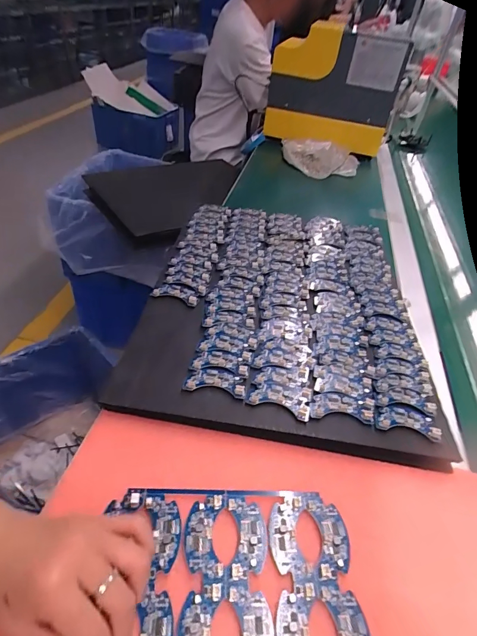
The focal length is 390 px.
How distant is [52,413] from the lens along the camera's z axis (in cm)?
119.3

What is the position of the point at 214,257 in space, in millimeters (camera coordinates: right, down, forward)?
(-38, -96, 610)

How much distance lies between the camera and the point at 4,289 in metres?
1.79

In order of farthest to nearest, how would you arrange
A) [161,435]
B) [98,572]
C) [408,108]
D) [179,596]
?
1. [408,108]
2. [161,435]
3. [179,596]
4. [98,572]

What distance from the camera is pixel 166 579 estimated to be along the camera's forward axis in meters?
0.29

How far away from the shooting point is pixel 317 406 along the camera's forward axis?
0.41m

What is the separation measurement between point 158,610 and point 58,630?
0.08 metres

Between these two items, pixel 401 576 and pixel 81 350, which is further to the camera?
pixel 81 350

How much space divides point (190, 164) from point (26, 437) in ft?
3.34

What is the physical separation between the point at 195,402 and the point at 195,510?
0.340 ft

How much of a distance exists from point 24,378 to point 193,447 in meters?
0.83

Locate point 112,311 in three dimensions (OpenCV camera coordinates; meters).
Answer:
(-0.435, -0.024, 1.334)

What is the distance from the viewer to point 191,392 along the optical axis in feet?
1.33

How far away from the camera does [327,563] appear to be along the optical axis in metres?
0.31

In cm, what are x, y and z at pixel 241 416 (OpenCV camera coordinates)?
(0.3, 10.1, 39.3)

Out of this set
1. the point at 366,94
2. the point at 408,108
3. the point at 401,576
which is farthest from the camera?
the point at 408,108

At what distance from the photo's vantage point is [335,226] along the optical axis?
2.371 ft

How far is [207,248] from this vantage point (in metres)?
0.63

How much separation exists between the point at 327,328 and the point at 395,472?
0.19 meters

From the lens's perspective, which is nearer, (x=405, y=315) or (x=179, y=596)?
(x=179, y=596)

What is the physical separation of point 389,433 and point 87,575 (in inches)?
11.60

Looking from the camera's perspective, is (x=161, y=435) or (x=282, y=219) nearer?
(x=161, y=435)

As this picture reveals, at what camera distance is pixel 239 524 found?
32.9 cm
